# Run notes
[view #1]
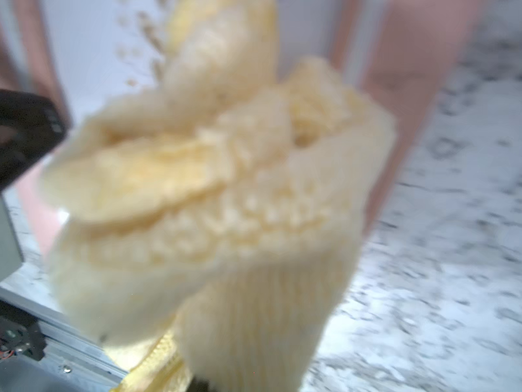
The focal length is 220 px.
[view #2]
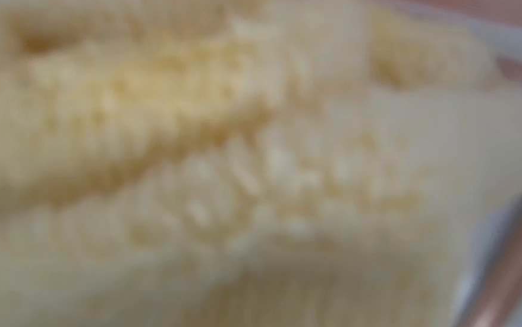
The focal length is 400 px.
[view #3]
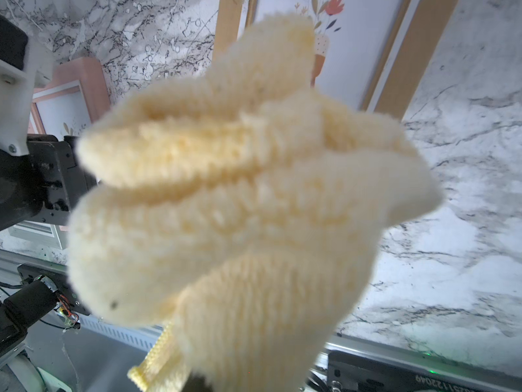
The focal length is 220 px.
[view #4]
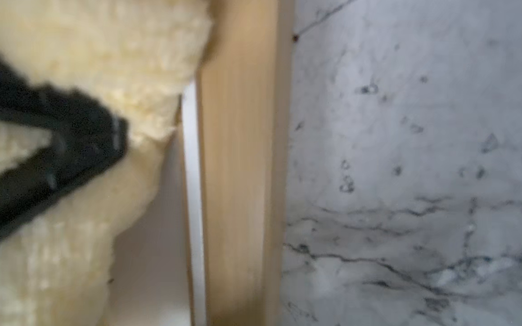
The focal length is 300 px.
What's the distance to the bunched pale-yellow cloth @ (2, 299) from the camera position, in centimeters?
4.9 centimeters
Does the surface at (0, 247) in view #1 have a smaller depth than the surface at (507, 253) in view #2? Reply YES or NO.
NO
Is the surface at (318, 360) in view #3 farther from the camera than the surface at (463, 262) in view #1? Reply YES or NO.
YES
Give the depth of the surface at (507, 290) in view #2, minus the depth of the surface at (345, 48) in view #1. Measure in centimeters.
3.2 centimeters
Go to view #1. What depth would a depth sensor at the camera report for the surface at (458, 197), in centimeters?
8.8 centimeters
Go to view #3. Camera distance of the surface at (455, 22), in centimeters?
15.3 centimeters
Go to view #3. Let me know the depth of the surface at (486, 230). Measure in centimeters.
18.7 centimeters
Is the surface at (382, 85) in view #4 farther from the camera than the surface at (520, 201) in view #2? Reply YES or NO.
NO
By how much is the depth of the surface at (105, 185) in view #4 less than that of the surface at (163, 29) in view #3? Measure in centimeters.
13.2 centimeters
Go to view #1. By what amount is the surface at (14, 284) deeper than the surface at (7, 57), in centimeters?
9.0 centimeters
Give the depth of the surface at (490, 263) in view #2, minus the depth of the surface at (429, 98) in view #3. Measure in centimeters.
-6.7 centimeters
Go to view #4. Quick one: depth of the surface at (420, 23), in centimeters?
6.6 centimeters
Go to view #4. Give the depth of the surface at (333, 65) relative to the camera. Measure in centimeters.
7.1 centimeters
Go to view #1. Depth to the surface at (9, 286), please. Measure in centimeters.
17.9 centimeters
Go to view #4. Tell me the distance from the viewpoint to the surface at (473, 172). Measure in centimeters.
7.0 centimeters
